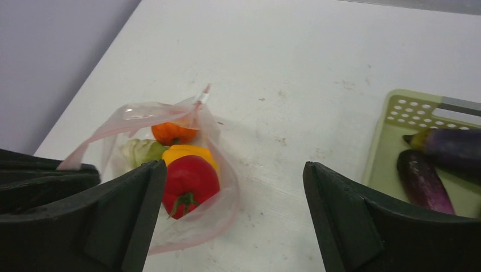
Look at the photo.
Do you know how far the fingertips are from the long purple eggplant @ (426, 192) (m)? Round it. 0.30 m
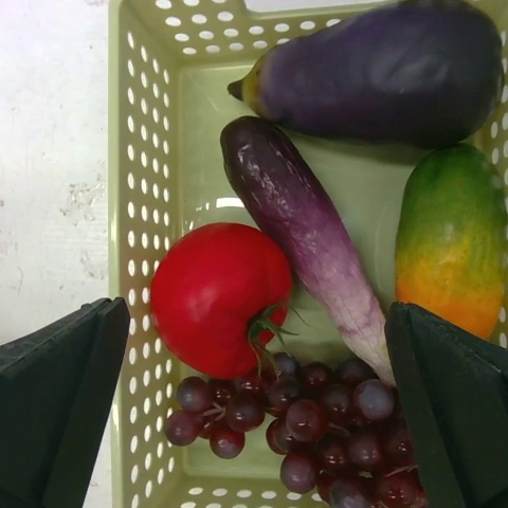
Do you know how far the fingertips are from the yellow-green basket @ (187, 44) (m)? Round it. 0.19 m
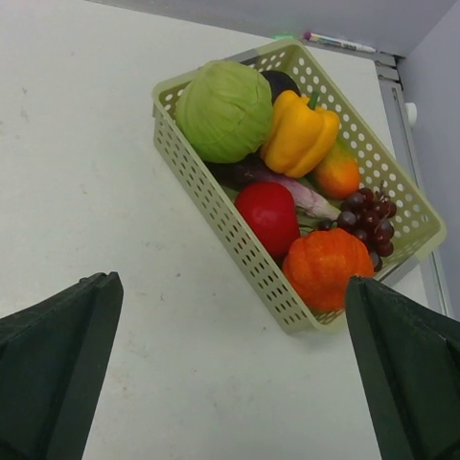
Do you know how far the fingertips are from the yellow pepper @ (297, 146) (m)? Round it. 0.30 m
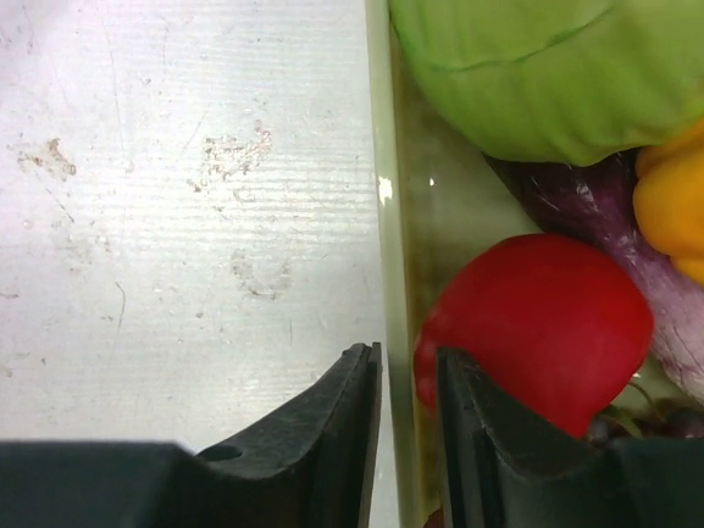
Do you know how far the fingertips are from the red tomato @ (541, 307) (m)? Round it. 0.04 m
